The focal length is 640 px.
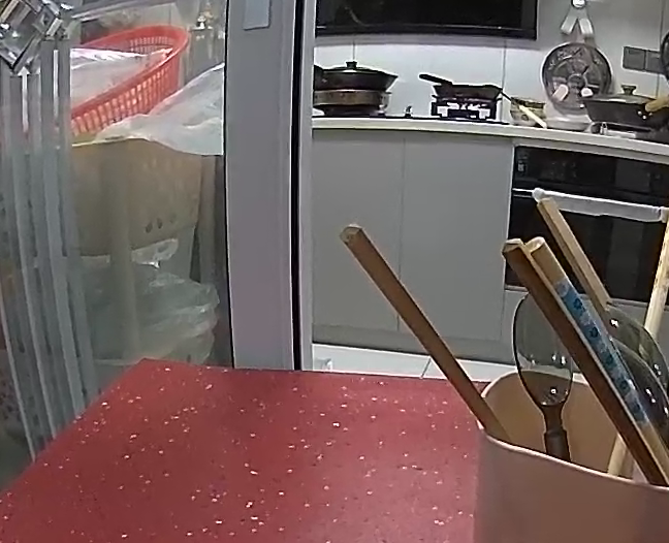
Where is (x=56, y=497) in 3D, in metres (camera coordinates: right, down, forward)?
(-0.206, 0.149, 0.410)

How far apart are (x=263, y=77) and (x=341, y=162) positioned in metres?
1.486

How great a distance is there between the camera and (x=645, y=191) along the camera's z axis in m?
1.751

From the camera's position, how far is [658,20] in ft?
6.631

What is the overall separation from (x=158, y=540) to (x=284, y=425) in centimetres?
16.9

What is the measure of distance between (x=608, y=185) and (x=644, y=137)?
217 mm

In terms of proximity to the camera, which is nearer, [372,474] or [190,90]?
[372,474]

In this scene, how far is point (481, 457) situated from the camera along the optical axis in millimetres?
222

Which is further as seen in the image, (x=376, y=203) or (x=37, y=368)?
(x=376, y=203)

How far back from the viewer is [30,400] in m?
0.784

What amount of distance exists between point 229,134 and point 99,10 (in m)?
0.236

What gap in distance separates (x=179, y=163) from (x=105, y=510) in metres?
0.479

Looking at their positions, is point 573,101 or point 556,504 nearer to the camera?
point 556,504

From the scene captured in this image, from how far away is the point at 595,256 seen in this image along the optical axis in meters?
1.837

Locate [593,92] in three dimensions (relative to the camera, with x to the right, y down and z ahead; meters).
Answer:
(0.901, -0.696, 2.143)

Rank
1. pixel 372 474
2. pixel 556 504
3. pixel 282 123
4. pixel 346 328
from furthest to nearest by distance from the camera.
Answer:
pixel 346 328 > pixel 282 123 > pixel 372 474 > pixel 556 504

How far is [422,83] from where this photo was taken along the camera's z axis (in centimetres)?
217.4

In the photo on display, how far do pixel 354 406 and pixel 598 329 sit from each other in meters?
0.373

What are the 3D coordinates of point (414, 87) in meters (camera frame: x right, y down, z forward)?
(0.260, -0.660, 2.187)

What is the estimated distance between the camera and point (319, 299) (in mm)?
2181

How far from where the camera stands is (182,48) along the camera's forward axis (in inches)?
26.87

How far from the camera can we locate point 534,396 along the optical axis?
262mm

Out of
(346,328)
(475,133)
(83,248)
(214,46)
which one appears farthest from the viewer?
(346,328)
